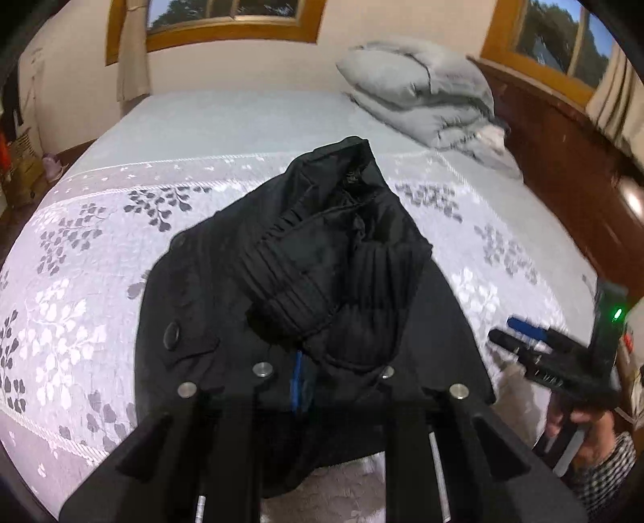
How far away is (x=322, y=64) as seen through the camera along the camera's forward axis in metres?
1.464

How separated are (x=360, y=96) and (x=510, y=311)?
3.801 feet

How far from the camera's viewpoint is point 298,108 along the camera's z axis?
0.913 meters

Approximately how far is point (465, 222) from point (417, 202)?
0.406ft

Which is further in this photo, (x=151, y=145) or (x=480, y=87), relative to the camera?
(x=480, y=87)

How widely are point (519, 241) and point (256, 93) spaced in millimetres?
1288

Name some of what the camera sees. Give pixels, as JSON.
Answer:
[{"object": "black pants", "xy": [305, 281]}, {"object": "dark wooden headboard", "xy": [564, 153]}, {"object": "patterned bedspread", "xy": [81, 290]}]

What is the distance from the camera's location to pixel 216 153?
1.830 feet

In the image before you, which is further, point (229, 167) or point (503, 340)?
point (229, 167)

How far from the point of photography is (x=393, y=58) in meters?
0.804

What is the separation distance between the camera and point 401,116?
0.854m

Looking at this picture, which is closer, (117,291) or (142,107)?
(117,291)

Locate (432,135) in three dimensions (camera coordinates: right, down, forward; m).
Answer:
(0.417, -0.503, 0.801)

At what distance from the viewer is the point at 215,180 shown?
0.468 m

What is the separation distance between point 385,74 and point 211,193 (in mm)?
902

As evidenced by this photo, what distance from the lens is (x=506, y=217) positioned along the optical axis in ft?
1.909

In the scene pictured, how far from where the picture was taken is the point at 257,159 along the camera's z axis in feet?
1.852

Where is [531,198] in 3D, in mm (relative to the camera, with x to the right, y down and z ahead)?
(930, -300, 793)
